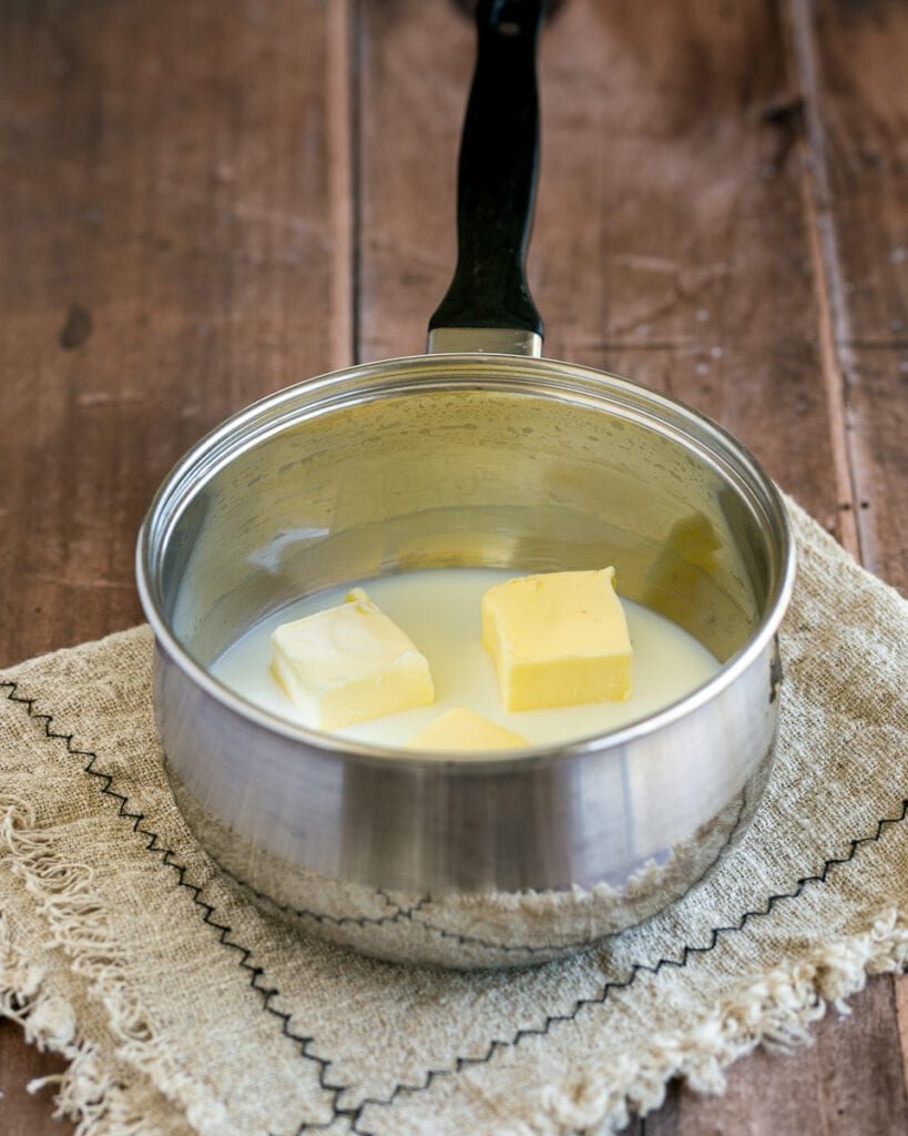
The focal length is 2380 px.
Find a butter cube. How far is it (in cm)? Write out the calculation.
Location: (348, 665)
Edge pixels: (273, 653), (431, 677)
Span in pixels = sqrt((431 - 273)^2 + (677 - 653)^2) = 160 px
Physical span: about 4.2 cm
Distance = focal length * physical span / span in pixels = 2380 * 4.2 / 160 = 62.5 cm
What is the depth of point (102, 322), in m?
0.825
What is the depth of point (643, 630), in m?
0.669
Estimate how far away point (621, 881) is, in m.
0.554
